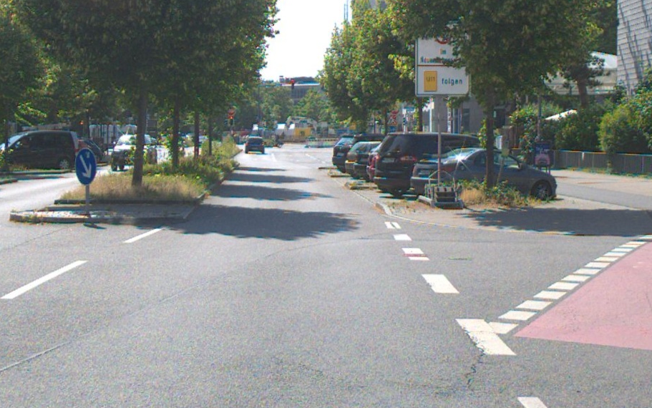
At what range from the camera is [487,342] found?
886 centimetres

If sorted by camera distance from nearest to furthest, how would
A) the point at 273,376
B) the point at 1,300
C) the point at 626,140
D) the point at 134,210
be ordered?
1. the point at 273,376
2. the point at 1,300
3. the point at 134,210
4. the point at 626,140

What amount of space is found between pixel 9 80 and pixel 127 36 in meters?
23.7

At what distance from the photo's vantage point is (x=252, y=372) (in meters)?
7.57

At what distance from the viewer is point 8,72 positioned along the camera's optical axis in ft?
151

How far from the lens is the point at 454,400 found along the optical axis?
689cm

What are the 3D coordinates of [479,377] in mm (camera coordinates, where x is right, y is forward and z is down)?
(991, 7568, 1066)

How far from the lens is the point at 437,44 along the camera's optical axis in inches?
1014

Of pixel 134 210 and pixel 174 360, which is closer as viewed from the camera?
pixel 174 360

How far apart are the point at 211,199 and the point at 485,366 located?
19.8m

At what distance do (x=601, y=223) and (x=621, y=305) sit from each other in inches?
423

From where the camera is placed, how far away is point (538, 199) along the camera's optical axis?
27245 mm

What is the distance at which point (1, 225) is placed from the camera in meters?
19.6

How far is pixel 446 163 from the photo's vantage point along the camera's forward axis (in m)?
28.1

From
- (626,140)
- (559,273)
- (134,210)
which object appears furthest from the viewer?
(626,140)

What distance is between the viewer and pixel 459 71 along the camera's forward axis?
25.8 m

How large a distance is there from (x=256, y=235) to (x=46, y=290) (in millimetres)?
6993

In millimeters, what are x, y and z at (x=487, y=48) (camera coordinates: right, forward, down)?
(3546, 25270, -3251)

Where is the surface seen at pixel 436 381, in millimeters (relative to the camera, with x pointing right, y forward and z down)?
(706, 7480, 1077)

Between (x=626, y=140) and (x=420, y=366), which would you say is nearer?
(x=420, y=366)

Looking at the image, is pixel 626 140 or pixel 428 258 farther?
pixel 626 140

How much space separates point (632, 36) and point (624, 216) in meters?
40.0

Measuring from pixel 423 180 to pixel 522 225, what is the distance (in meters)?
7.56
